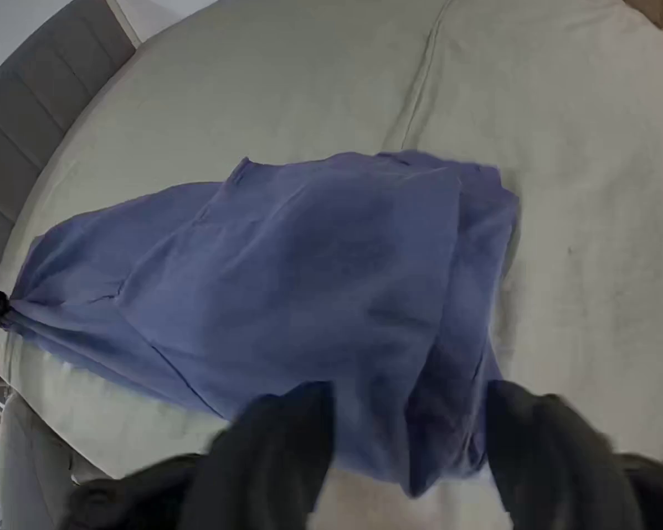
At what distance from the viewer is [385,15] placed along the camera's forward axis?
1.119 ft

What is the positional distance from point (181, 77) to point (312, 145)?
1.298 feet

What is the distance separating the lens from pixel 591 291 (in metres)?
0.135

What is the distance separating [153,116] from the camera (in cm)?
41.1

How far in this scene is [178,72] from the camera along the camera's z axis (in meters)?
0.473

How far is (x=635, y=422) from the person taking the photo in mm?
95

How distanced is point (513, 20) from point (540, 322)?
38.2 cm

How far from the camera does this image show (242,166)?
28.5 centimetres

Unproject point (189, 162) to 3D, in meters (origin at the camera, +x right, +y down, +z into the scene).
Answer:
(-0.153, -0.103, 0.303)

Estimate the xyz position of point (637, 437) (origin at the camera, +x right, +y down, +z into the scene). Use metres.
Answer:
(0.151, 0.096, 0.091)

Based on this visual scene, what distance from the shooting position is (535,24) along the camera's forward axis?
0.255 metres

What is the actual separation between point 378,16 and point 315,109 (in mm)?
220

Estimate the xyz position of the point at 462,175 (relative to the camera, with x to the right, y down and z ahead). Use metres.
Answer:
(0.095, -0.067, 0.212)

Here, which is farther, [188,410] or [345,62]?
[345,62]

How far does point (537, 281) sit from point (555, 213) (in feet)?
0.169

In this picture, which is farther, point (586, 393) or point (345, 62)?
point (345, 62)

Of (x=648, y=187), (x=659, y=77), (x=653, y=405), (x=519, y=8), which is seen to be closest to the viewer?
(x=653, y=405)

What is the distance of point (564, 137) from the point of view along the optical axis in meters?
0.181

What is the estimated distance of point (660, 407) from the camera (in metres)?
0.091

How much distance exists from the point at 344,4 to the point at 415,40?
0.223 metres

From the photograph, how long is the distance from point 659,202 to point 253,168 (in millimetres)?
332

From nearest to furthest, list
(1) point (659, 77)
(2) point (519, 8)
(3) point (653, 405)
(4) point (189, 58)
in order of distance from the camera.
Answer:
(3) point (653, 405)
(1) point (659, 77)
(2) point (519, 8)
(4) point (189, 58)

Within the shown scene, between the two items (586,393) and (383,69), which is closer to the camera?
(586,393)
